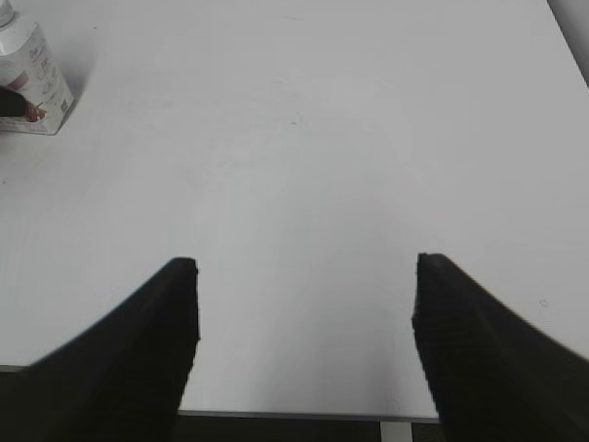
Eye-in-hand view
Moving sideways at a steady speed, the white bottle seen at (29, 70) would exit the picture quickest by heading which way, right or left?

Left

If this photo were printed as a transparency, would the white cap seen at (7, 13) appear on the right or left when viewed face-up?

Left

Seen through the back of a slide of this image, which side holds the white bottle seen at (29, 70), left or right?

Right

For someone behind the camera facing the same way, is the white cap seen at (7, 13) on their right-hand side?

No

